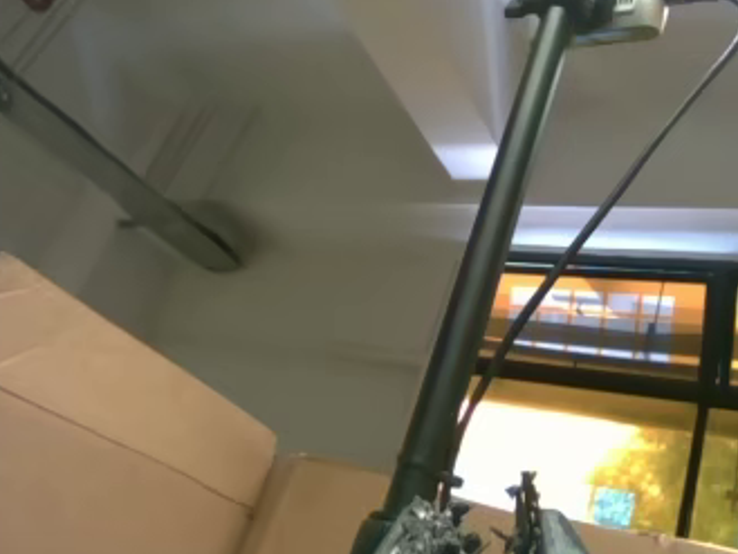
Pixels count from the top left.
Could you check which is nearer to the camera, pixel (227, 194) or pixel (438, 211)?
pixel (438, 211)
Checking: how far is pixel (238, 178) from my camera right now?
4.10 metres
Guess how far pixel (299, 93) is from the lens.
3.72 metres
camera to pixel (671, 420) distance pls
2.79 metres
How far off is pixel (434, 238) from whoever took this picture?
3.65 metres
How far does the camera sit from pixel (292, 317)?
3.90 metres
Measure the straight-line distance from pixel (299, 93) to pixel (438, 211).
0.96 metres
